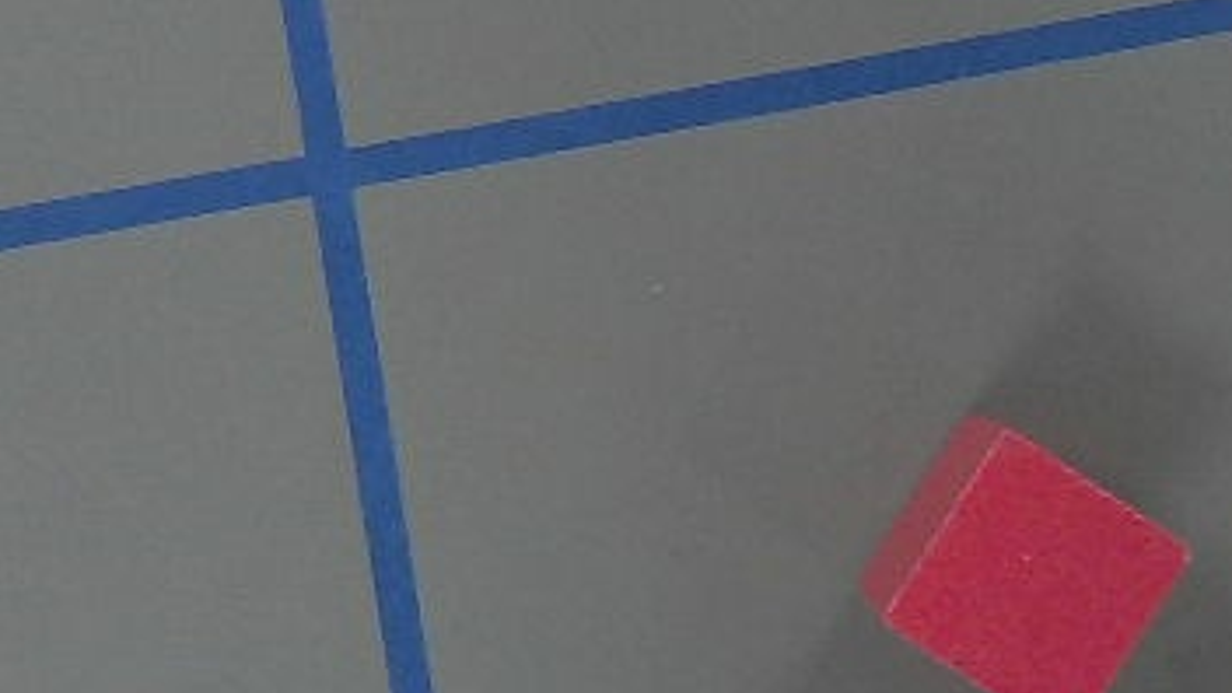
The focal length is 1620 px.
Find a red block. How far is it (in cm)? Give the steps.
Pixel: (1016, 572)
Edge pixels: (912, 502), (1132, 646)
Size in pixels = √((1132 − 912)² + (646 − 502)²) = 263 px
Real size ≈ 5.8 cm
Distance = focal length × real size ÷ size in pixels = 1620 × 5.8 ÷ 263 = 35.7 cm
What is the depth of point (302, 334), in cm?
39.8
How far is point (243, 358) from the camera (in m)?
0.397
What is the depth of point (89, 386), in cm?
39.5
